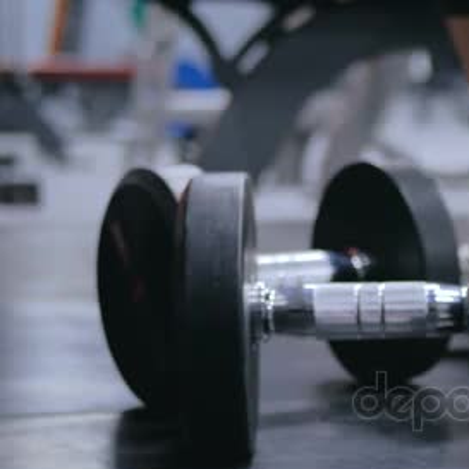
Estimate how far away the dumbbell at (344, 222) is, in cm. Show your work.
Opposite edges: (95, 282), (457, 282)
Actual size ≈ 23.5 cm
Size in pixels = 457 - 95 = 362 px
Focal length ≈ 4090 px
Distance = focal length × actual size / size in pixels = 4090 × 23.5 / 362 = 265.5 cm
